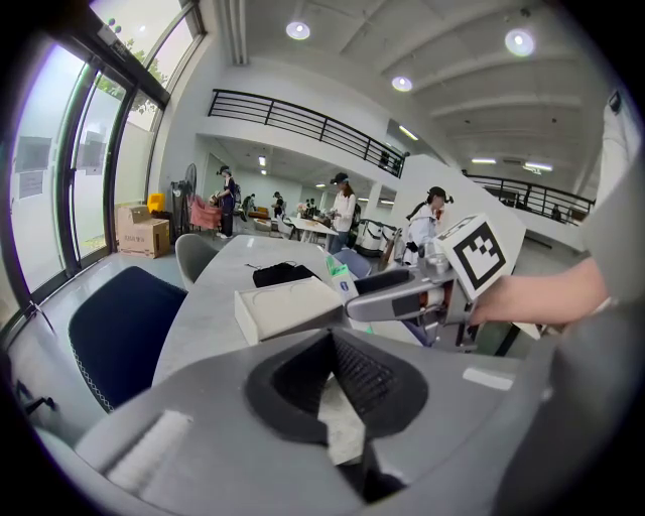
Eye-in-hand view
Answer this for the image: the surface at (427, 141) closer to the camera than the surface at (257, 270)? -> No
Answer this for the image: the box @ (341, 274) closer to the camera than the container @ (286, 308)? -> Yes
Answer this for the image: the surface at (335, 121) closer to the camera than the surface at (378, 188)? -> Yes
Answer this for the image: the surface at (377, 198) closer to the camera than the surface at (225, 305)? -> No
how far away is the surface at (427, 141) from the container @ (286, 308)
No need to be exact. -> About 6.7 meters
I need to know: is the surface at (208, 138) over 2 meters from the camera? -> Yes
